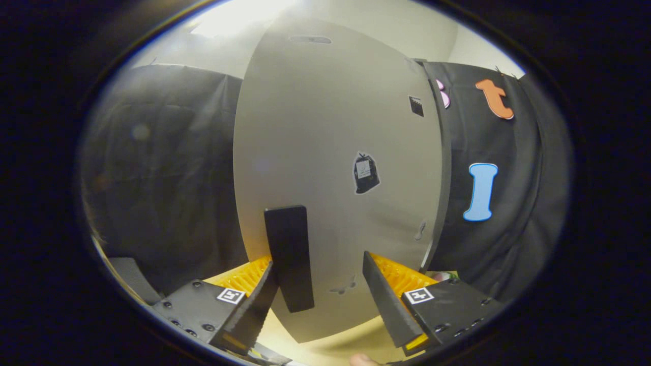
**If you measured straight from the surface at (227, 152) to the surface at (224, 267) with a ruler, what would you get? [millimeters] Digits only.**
778

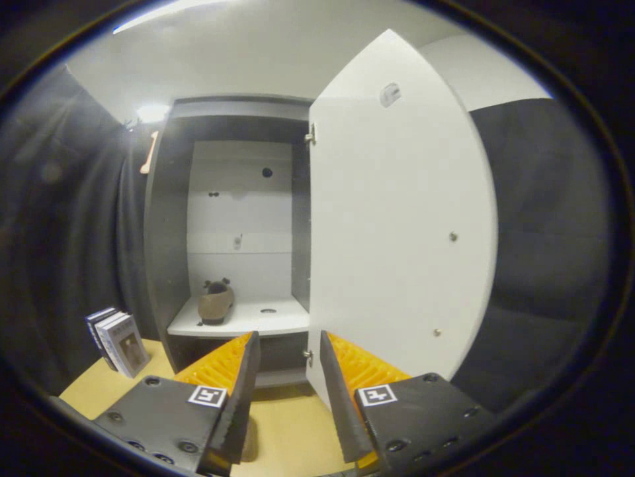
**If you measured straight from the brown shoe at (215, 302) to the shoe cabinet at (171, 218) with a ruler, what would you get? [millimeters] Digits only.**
265

